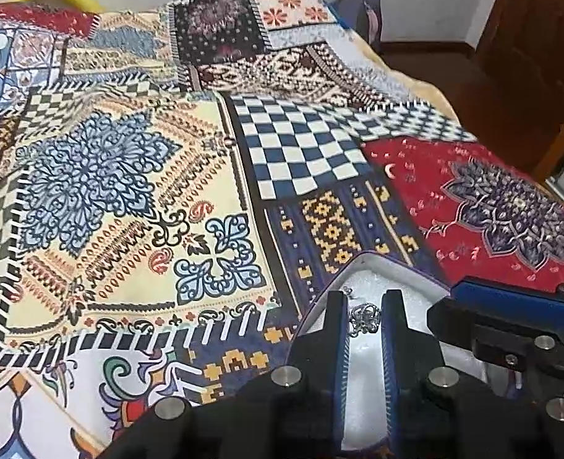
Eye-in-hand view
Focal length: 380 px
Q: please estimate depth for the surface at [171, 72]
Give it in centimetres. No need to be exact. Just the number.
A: 46
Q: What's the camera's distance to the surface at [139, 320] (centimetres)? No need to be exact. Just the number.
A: 19
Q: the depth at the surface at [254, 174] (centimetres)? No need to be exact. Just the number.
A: 26
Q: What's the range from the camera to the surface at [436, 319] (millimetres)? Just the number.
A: 132
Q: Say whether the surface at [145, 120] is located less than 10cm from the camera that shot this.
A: no
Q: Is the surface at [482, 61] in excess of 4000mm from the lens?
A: no
